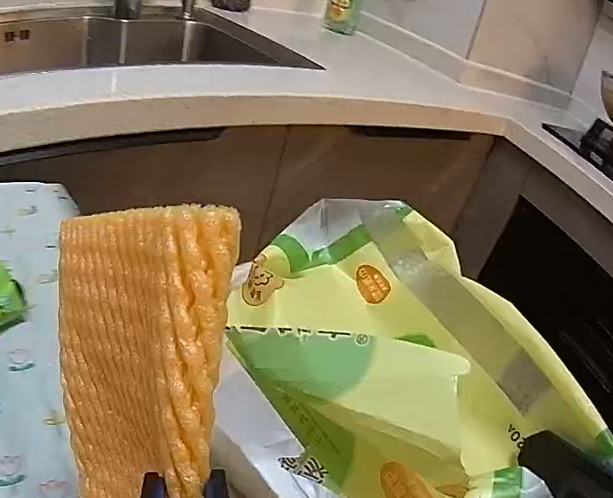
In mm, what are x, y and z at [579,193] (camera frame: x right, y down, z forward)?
(494, -120, 836)

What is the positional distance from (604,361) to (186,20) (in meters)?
1.005

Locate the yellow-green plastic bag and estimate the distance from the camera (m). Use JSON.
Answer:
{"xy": [392, 396], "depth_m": 0.136}

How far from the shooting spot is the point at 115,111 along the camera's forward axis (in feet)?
1.594

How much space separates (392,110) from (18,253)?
0.550m

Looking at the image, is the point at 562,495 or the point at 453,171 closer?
the point at 562,495

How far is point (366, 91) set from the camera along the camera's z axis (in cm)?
71.9

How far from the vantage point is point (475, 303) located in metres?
0.184

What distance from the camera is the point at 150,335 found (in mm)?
107

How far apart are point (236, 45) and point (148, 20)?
18.4 centimetres

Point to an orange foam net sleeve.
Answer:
[147,362]

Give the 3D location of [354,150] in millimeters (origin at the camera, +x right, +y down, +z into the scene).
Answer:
(74, -147, 759)

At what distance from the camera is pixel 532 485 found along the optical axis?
0.405ft

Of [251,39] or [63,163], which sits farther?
[251,39]

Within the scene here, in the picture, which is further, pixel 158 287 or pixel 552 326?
pixel 552 326

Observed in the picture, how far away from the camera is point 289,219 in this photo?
77.2 cm

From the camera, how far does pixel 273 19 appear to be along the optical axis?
3.443 feet

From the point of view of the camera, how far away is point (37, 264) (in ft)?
1.150

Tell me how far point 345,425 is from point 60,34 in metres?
0.940
